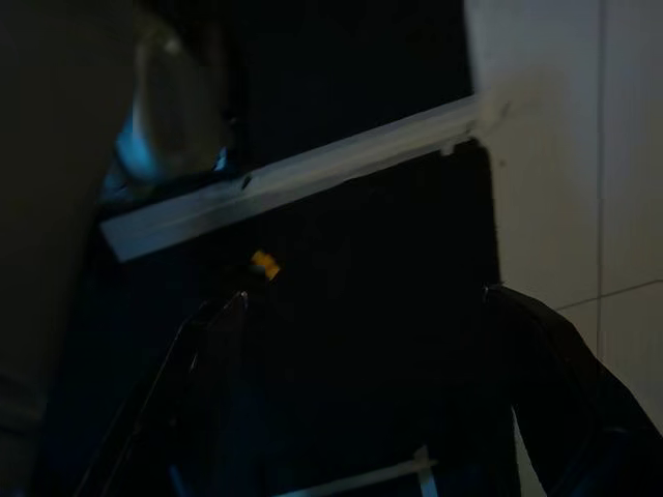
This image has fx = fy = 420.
Has the spot at (x=205, y=360) got more than 2 inches of space between it and the camera? Yes
i need the depth for the spot at (x=544, y=335)
Reply in plain English. It's about 3.1 inches away.
Is the spot at (x=256, y=75) farther from the camera than the spot at (x=198, y=383)? Yes
From where this photo was taken, how far away is the spot at (x=554, y=323)? Reply in plain English. It's about 3.2 inches away.
Give the 3D distance separating the spot at (x=549, y=327) and the spot at (x=205, y=360). Reply in plain English. Roughly 2.6 inches in a straight line.
How far off is the spot at (x=226, y=395) from whoever took this picture? Reply in plain English. It's about 3.5 inches away.
Estimate the distance from the camera to the spot at (x=549, y=327). Reply in plain English. Depth: 3.2 inches.
